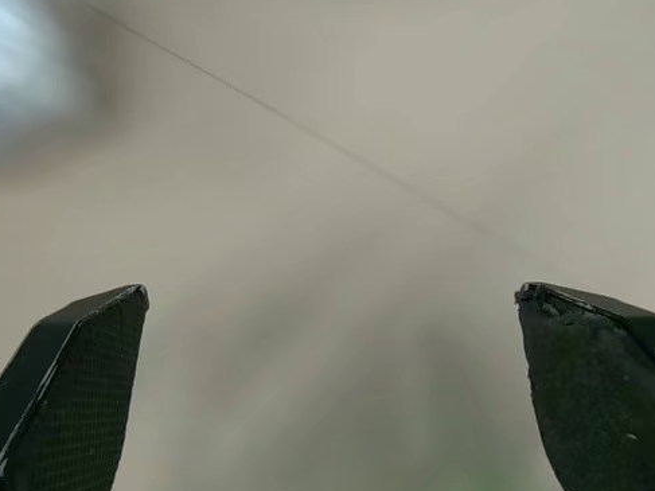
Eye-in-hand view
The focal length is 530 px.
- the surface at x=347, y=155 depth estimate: 232 millimeters
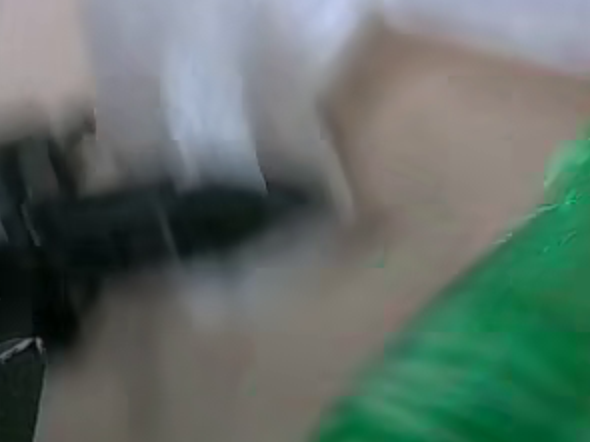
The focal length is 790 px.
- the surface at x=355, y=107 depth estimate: 253 millimeters
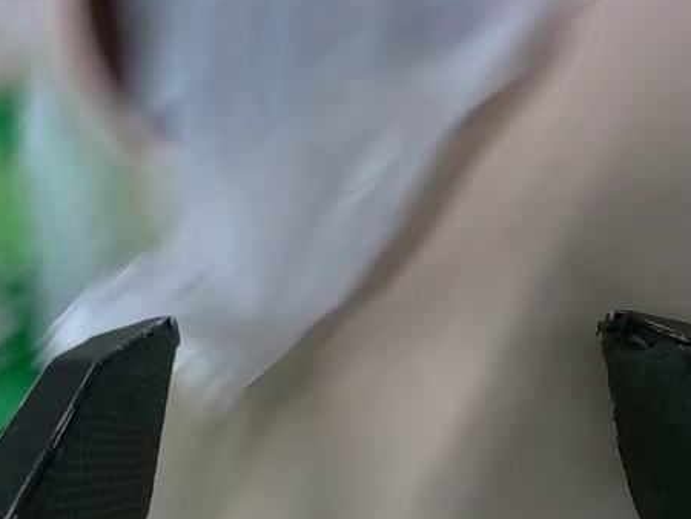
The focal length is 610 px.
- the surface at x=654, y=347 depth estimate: 82 millimeters
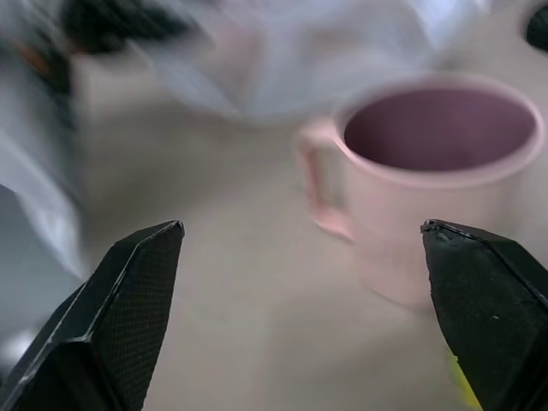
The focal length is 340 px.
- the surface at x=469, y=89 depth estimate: 163 millimeters
